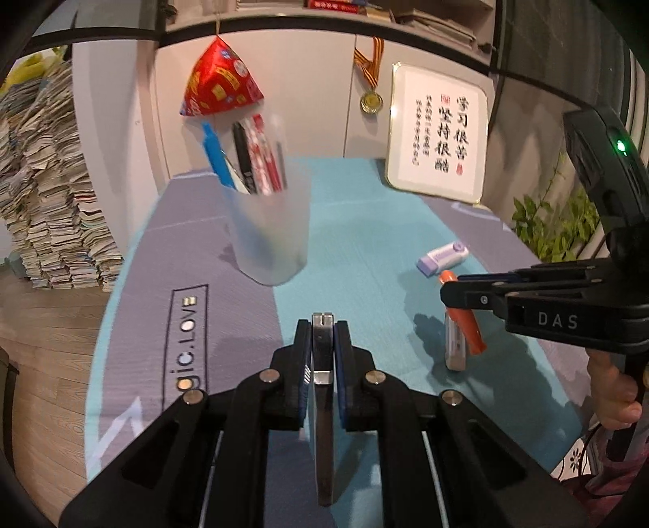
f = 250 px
[INFO] direct distance the surface at [283, 117]–the surface at [336, 206] (cm): 40.1
[INFO] depth of the surface at [432, 191] (cm): 38.9
[INFO] nearer item, the surface at [336, 206] vs the surface at [460, 307]: surface at [460, 307]
